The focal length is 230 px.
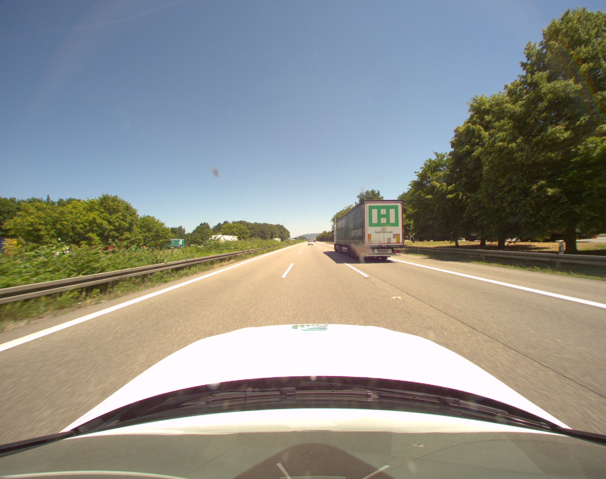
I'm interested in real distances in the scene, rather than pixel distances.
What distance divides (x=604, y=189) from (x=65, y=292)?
896 inches

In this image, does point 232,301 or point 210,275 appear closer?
point 232,301

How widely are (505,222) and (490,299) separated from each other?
44.5ft

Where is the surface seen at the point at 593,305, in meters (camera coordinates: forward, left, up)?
(4.84, -6.11, -1.42)

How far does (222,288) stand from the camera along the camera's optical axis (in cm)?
750

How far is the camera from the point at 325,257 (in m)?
20.2

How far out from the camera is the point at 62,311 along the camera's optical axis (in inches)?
202

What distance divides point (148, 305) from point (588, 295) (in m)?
10.9

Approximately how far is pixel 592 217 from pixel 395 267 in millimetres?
11767

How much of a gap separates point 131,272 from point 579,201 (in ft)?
73.0

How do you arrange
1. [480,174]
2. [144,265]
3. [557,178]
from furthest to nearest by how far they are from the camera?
[480,174] → [557,178] → [144,265]

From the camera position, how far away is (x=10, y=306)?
4672 millimetres

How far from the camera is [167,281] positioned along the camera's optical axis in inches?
353

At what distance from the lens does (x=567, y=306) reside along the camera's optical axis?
4.90 meters

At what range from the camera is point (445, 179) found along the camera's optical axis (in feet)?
73.2

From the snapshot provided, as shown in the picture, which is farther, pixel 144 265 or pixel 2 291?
pixel 144 265

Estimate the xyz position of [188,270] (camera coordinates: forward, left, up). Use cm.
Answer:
(1108, 579, -153)

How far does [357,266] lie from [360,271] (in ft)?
6.00

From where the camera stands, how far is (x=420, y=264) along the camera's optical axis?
12.9m

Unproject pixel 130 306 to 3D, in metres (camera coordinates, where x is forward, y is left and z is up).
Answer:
(5.61, 4.38, -1.68)

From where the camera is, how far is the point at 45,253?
6206mm

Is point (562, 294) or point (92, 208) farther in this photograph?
point (92, 208)

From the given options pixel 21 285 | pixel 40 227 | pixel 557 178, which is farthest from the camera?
pixel 40 227
